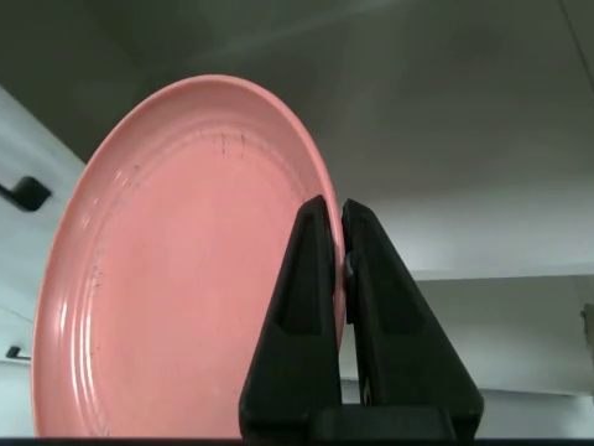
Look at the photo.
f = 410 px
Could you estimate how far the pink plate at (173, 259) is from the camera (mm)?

177 millimetres

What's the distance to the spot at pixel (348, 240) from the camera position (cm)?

10.9 centimetres

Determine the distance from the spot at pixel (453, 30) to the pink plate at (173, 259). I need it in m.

0.469 metres

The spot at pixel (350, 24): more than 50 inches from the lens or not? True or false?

false

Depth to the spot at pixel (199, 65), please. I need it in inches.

29.1 inches

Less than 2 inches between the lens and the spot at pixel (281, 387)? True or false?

false

